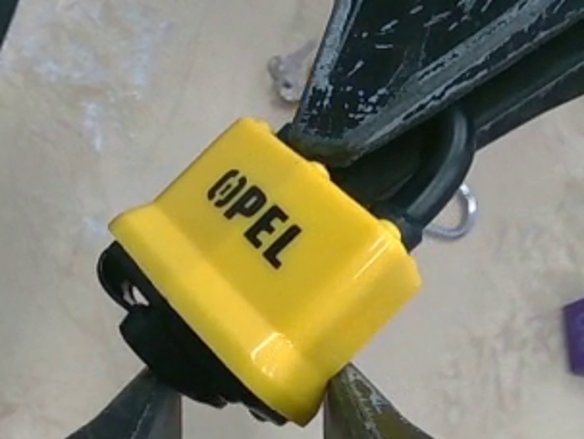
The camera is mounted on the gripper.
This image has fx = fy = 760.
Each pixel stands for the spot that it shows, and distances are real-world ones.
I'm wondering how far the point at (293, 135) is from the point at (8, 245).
about 263 mm
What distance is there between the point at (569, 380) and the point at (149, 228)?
about 422 mm
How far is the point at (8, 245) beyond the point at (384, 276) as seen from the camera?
about 241 mm
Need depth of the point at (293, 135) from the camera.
about 136 mm
